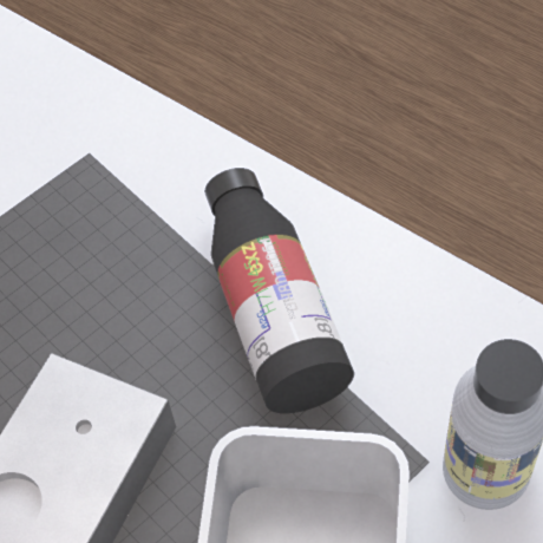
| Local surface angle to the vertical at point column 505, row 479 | 0° |
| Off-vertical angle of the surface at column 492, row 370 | 90° |
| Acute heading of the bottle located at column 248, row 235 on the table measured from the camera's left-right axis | 72° |
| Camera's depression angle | 58° |
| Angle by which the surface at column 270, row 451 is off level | 90° |
